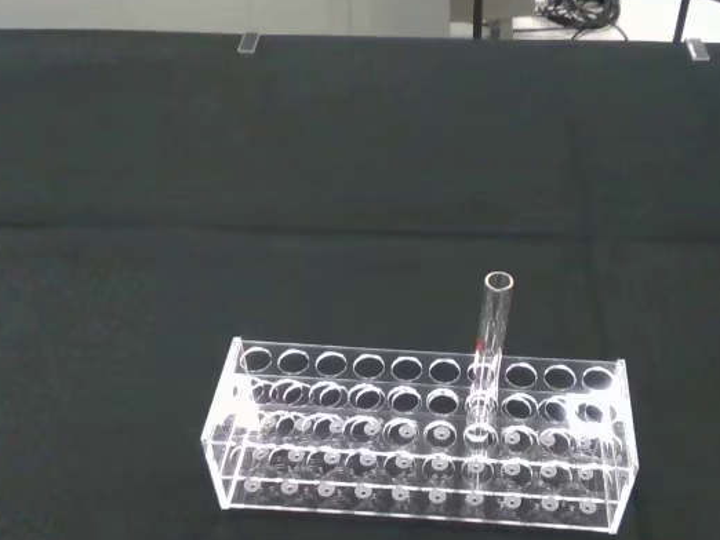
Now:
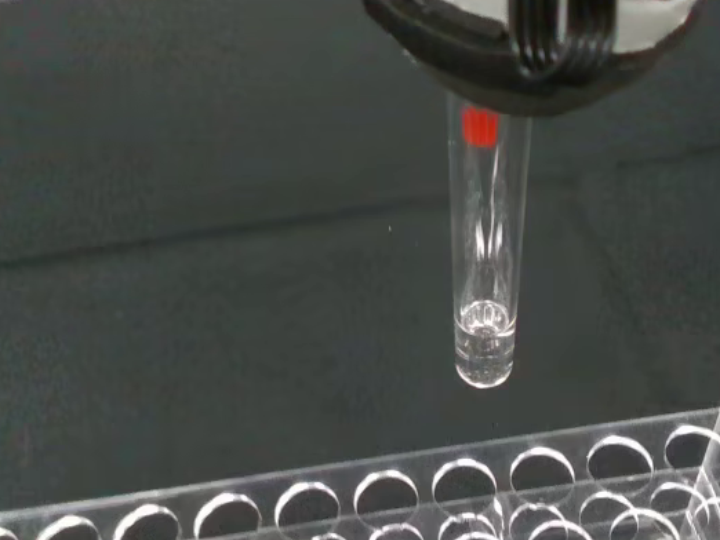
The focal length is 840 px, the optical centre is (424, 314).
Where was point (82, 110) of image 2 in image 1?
[290, 140]
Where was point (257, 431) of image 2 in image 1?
[375, 345]
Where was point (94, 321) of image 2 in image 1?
[289, 269]
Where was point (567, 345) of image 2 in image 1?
[559, 332]
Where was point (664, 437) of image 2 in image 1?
[584, 370]
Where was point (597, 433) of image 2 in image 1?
[553, 362]
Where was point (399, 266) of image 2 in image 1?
[471, 271]
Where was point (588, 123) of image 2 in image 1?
[608, 205]
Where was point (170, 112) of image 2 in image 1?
[345, 151]
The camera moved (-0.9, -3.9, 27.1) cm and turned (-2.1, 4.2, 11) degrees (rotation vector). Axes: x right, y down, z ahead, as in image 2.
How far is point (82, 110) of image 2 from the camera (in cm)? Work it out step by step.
In image 1: (290, 140)
Lens distortion: small
Without the rotation = (290, 140) rotated by (2.1, -4.2, -11) degrees = (190, 140)
Parallax in x = 190 − 82 = 108 px
Pixels from centre = 190 − 424 = -234 px
Depth = (focal length × move right − pixels from centre × move ahead) ÷ parallax = (840 × (-0.9) − (-234) × 27.1) ÷ 108 = (-756 − (-6341.4)) ÷ 108 = 5585.4 ÷ 108 = 51.7 cm
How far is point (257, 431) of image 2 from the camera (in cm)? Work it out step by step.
In image 1: (375, 345)
Lens distortion: small
Without the rotation = (375, 345) rotated by (2.1, -4.2, -11) degrees = (317, 329)
Parallax in y = 329 − 431 = -102 px
Pixels from centre = 329 − 314 = 15 px
Depth = (focal length × move down − pixels from centre × move ahead) ÷ parallax = (840 × (-3.9) − 15 × 27.1) ÷ (-102) = (-3276 − 406.5) ÷ (-102) = -3682.5 ÷ (-102) = 36.1 cm
